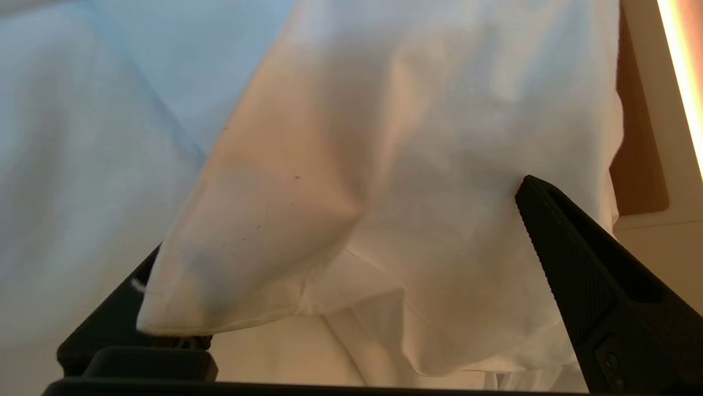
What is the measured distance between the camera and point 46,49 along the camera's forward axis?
0.096 metres

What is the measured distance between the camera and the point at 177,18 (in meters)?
0.118

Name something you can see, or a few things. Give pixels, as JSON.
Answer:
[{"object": "duvet", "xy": [263, 231]}]
